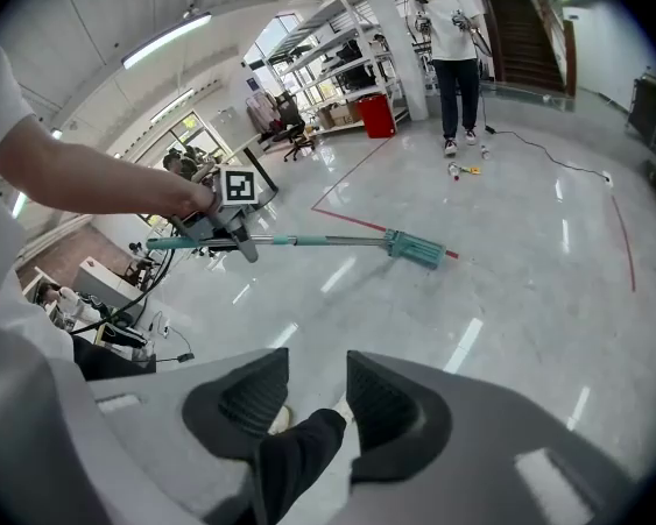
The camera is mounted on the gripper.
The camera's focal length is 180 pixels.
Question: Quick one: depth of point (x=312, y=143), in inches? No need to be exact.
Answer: 104 in

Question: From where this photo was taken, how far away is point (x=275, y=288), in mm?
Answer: 1124 mm

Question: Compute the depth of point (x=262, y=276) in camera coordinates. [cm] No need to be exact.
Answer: 125 cm

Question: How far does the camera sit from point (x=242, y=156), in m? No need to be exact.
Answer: 4.12 m

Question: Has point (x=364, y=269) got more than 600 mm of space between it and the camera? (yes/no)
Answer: Yes

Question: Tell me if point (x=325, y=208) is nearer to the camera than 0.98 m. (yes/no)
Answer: No

